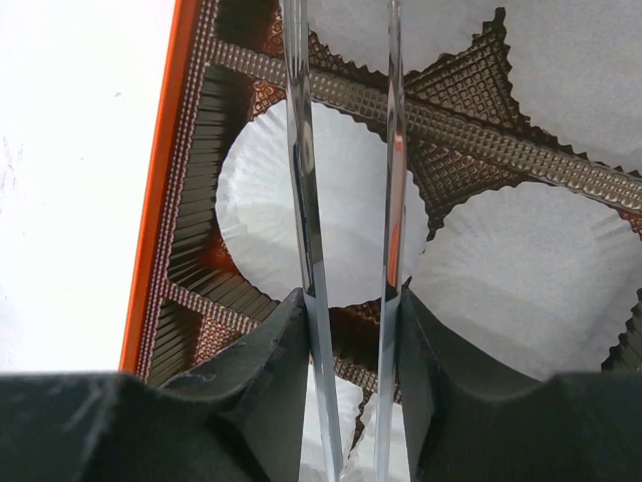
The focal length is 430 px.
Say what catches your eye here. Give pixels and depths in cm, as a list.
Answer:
- brown ridged insert (535, 166): 13.8 cm

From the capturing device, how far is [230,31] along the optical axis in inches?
6.60

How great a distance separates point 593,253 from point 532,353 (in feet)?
0.176

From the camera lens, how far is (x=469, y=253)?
0.613 feet

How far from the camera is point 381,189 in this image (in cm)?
19.3

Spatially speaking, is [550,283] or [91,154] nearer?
[550,283]

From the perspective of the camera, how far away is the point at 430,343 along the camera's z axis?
3.64 inches

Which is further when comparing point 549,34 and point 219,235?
point 219,235

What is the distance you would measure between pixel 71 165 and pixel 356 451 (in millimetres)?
226

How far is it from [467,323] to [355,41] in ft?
0.433

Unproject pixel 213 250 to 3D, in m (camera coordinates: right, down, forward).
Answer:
(-0.053, 0.005, 0.221)

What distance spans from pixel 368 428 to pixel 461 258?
4.03 inches

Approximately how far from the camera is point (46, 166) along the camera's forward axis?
26.6 cm

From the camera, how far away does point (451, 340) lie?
94mm

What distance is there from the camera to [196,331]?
244 mm

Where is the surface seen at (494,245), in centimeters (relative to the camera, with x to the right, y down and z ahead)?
(7.6, 0.2, 18.3)

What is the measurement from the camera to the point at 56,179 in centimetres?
26.7

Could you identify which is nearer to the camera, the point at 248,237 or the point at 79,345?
the point at 248,237
